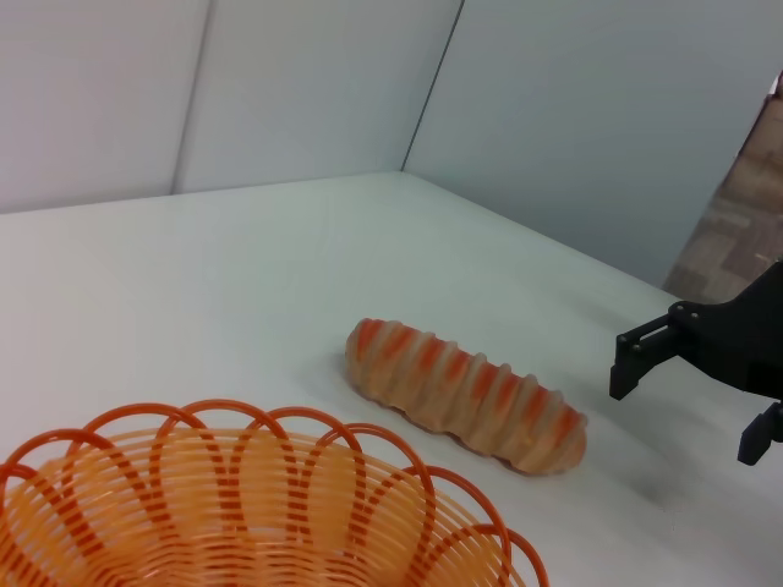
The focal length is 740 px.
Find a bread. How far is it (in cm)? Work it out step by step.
Pixel: (465, 394)
Edge pixels: (347, 343), (584, 451)
Size in pixels = sqrt((584 - 347)^2 + (451 - 343)^2) = 260 px
Actual size: about 13.5 cm
Distance = focal length * actual size / size in pixels = 740 * 13.5 / 260 = 38.4 cm
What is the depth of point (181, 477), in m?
0.28
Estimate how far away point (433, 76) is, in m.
0.88
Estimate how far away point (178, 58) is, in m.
0.52
